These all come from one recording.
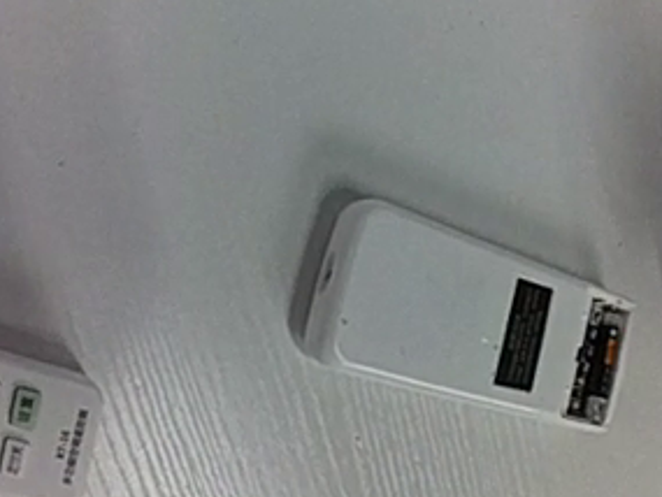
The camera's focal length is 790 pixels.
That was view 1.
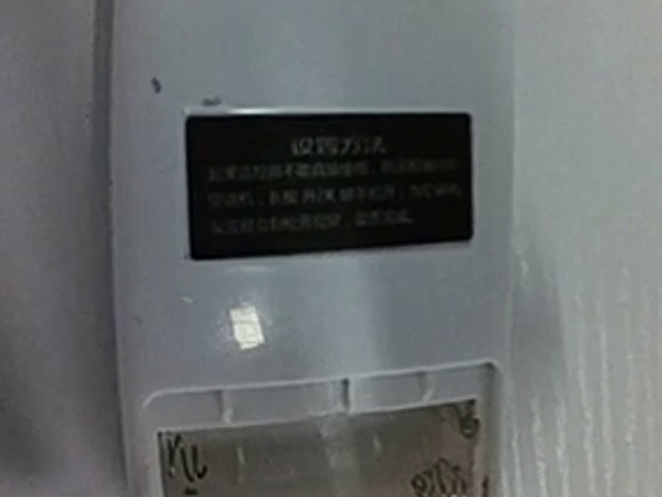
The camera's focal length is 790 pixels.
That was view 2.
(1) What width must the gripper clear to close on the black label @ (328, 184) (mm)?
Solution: roughly 17 mm
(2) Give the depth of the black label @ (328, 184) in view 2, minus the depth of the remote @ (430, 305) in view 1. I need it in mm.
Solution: -150 mm
